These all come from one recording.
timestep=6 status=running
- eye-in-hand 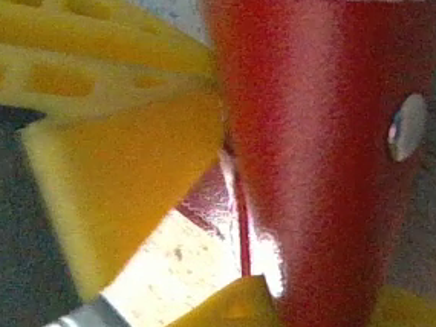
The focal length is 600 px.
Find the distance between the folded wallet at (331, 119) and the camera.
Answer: 5.6cm
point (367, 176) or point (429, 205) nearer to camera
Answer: Point (367, 176)
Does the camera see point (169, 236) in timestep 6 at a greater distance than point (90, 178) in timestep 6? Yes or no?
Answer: Yes
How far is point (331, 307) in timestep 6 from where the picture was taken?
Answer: 6.5cm
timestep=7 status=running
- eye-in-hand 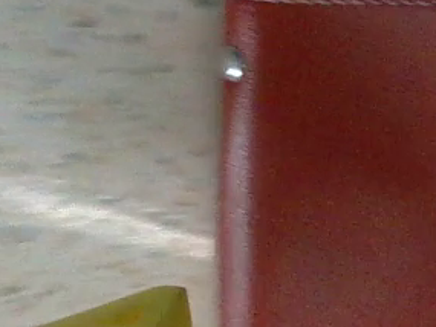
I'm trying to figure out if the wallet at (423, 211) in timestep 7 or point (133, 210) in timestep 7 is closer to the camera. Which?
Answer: The wallet at (423, 211) in timestep 7
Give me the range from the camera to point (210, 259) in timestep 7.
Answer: 14.2cm
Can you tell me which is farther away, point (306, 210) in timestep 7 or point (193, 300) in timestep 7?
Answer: Point (193, 300) in timestep 7
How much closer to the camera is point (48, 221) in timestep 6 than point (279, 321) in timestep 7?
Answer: 3.3cm
